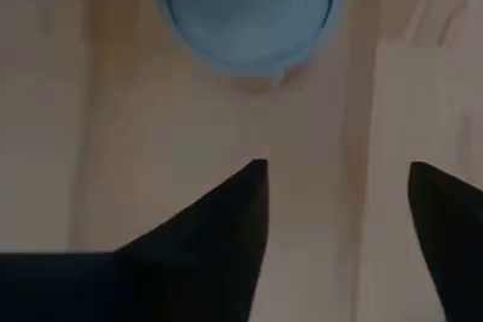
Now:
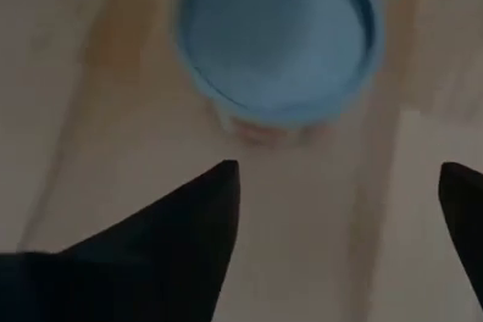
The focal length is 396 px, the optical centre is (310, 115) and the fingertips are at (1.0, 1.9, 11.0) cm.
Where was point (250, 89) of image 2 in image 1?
[232, 46]
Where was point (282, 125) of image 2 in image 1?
[265, 74]
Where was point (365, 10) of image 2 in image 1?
out of view
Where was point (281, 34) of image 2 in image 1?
out of view
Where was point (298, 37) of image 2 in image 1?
out of view
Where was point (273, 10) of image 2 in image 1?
out of view
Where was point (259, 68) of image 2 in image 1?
[237, 27]
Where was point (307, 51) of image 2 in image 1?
[277, 6]
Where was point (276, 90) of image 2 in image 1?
[254, 45]
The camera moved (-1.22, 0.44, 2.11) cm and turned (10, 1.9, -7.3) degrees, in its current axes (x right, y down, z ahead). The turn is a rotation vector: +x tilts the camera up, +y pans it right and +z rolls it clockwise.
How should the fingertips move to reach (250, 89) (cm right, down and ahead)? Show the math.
Same point in image 1: (232, 46)
Lens distortion: small
With the camera's turn undone = (232, 46) rotated by (-10, -1.9, 7.3) degrees = (225, 105)
Disparity in x = 225 - 250 = -25 px
Pixels from centre = 225 - 310 = -85 px
Depth = (focal length · move right - pixels from centre · move ahead) / disparity = (396 · (-1.22) - (-85) · 2.11) / (-25) = (-483.12 - (-179.35)) / (-25) = -303.77 / (-25) = 12.2 cm
Right of the camera = (x - centre x) · depth / focal length = (250 - 310) · 12.2 / 396 = -1.8 cm
Down from the camera = (y - centre y) · depth / focal length = (89 - 115) · 12.2 / 396 = -0.8 cm
Offset = (right, down, depth) - fingertips = (-1.8, -0.8, 12.2) - (1.0, 1.9, 11.0) = (-2.8, -2.7, 1.2) cm
If I closed now, would that point be between the fingertips? no
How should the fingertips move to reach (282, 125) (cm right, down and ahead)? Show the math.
Same point in image 1: (265, 74)
Lens distortion: small
With the camera's turn undone = (265, 74) rotated by (-10, -1.9, 7.3) degrees = (253, 137)
Disparity in x = 253 - 282 = -29 px
Pixels from centre = 253 - 310 = -57 px
Depth = (focal length · move right - pixels from centre · move ahead) / disparity = (396 · (-1.22) - (-57) · 2.11) / (-29) = (-483.12 - (-120.27)) / (-29) = -362.85 / (-29) = 12.5 cm
Right of the camera = (x - centre x) · depth / focal length = (282 - 310) · 12.5 / 396 = -0.9 cm
Down from the camera = (y - centre y) · depth / focal length = (125 - 115) · 12.5 / 396 = 0.3 cm
Offset = (right, down, depth) - fingertips = (-0.9, 0.3, 12.5) - (1.0, 1.9, 11.0) = (-1.9, -1.6, 1.5) cm
If I closed now, would that point be between the fingertips? no
